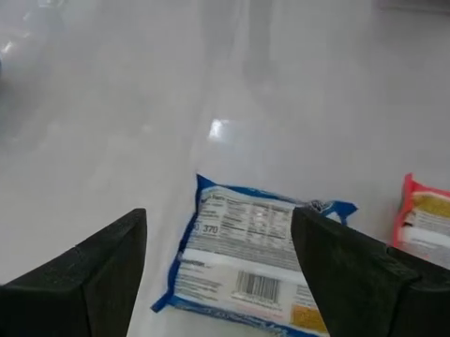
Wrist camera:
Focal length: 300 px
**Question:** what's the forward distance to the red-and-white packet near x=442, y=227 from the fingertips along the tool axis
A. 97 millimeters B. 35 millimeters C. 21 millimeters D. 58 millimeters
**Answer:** A. 97 millimeters

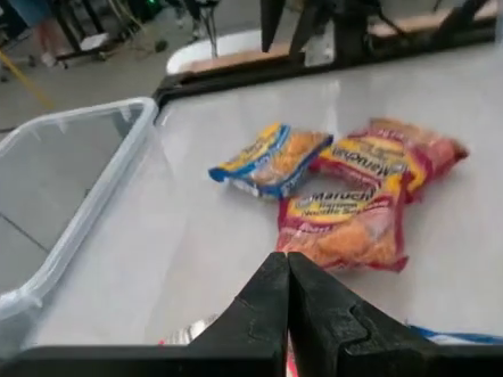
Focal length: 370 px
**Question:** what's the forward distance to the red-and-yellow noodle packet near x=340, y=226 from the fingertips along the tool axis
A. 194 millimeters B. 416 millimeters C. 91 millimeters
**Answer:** A. 194 millimeters

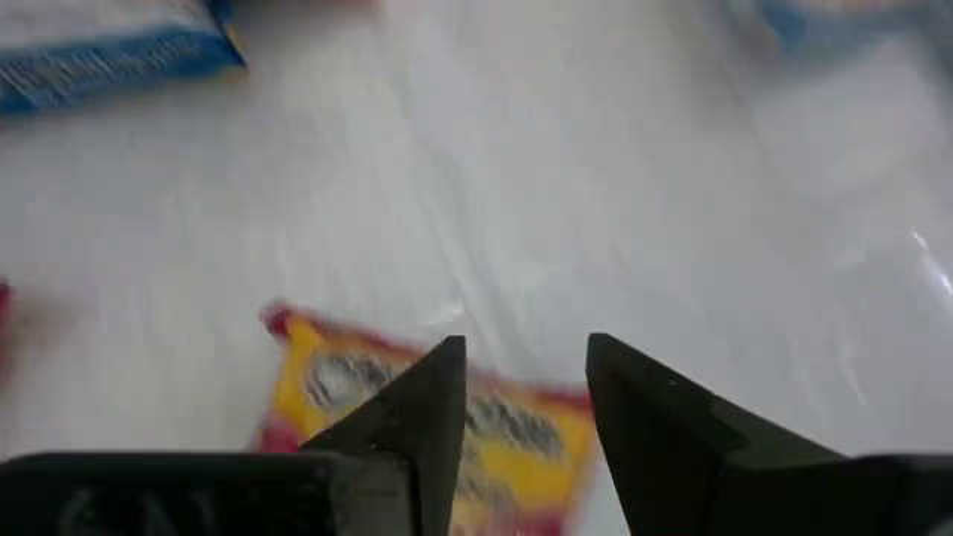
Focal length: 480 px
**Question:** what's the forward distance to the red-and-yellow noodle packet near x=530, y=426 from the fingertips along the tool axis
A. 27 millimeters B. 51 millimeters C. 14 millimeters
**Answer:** B. 51 millimeters

